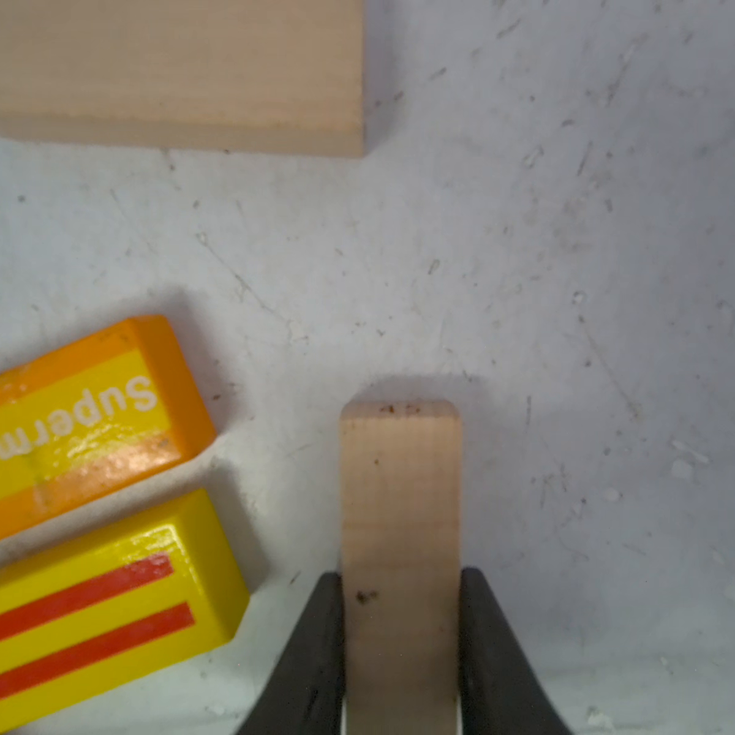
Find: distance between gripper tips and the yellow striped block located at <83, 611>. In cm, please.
6.3
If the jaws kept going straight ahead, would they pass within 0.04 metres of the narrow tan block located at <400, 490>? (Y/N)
Y
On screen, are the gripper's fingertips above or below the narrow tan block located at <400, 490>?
below
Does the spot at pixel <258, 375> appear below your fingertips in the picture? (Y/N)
N
